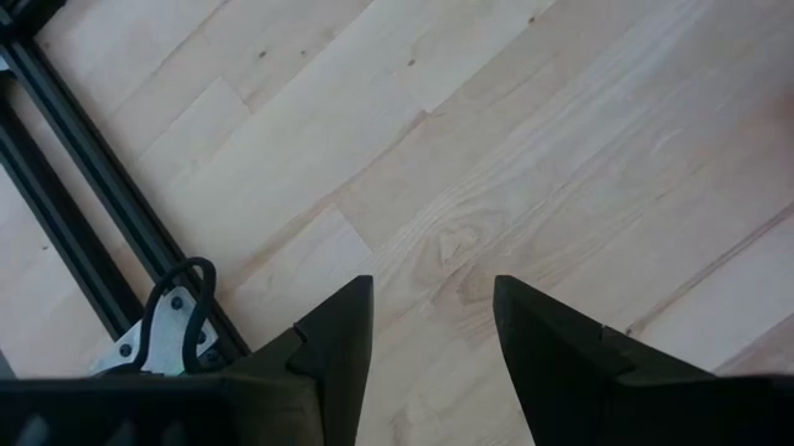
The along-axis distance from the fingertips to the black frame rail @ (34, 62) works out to 26.0 cm.
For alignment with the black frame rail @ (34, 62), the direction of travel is left.
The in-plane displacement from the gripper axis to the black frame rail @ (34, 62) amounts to 31.6 cm left and 7.1 cm up.
